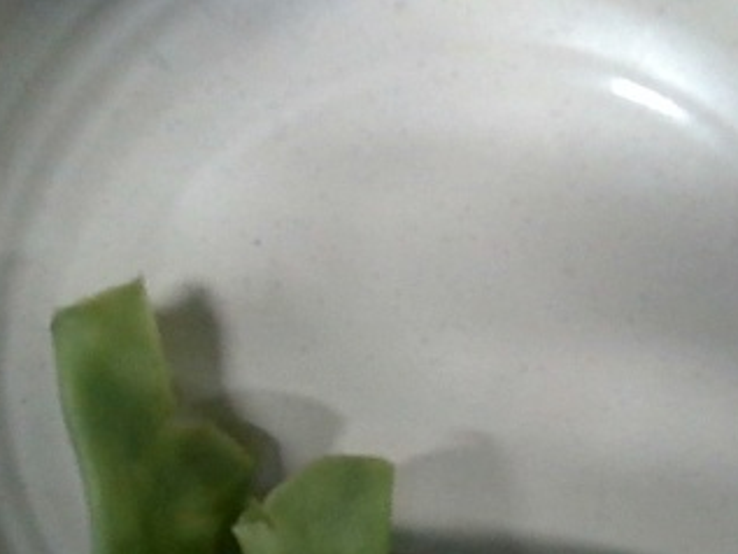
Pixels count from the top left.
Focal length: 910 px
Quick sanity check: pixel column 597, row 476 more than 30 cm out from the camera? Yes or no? no
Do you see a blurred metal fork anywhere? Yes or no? no
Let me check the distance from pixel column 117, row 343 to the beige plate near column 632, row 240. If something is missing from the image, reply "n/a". around 7.4 cm
